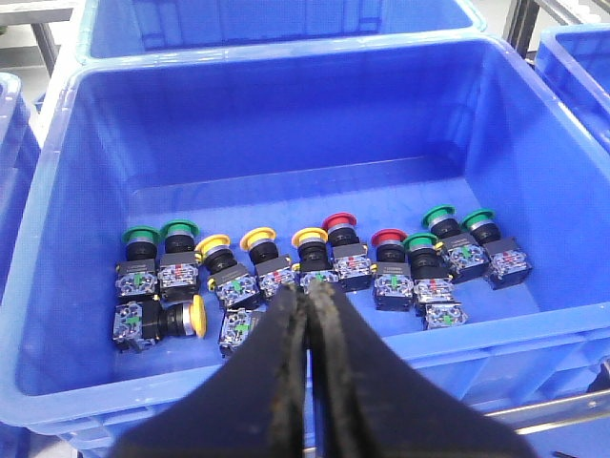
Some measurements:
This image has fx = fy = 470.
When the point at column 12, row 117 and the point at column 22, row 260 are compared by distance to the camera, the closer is the point at column 22, row 260.
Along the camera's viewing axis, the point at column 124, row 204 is 50.9cm out.
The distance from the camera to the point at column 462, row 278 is 46.5cm.
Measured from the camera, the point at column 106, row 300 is 40.8cm away.
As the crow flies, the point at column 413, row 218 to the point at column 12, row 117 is 39.8cm.
